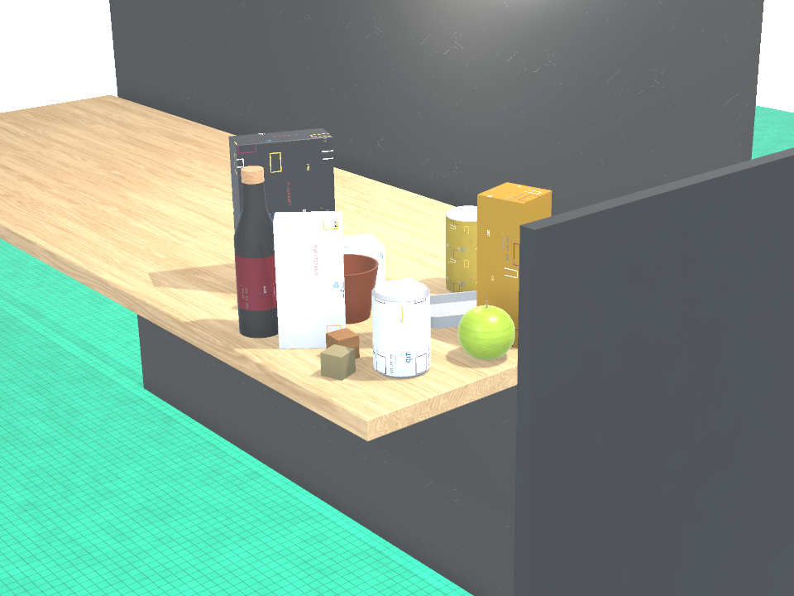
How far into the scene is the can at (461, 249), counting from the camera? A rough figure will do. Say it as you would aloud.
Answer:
Six feet
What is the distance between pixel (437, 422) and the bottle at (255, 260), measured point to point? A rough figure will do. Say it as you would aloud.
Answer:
Three feet
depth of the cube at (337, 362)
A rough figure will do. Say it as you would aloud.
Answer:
Six feet
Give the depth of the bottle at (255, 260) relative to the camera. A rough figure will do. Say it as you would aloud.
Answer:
Six feet
